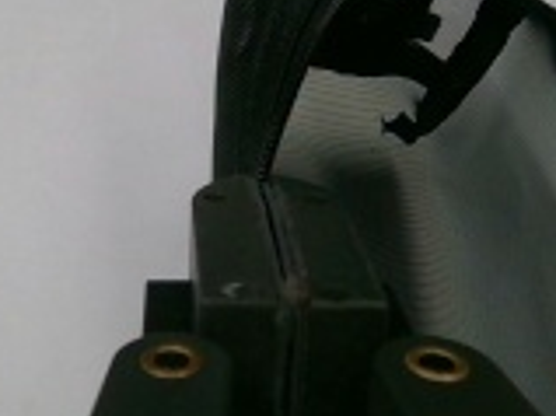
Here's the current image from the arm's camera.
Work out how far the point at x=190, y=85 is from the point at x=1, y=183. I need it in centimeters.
The distance is about 7.0 centimeters.
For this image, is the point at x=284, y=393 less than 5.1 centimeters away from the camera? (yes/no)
no
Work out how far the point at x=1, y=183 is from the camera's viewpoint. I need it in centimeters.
I'd say 22.7 centimeters.
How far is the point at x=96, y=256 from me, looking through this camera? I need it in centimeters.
21.6 centimeters or so.
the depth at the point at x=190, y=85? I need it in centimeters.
Around 25.1 centimeters.
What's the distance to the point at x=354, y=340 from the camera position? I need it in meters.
0.082 meters, roughly.
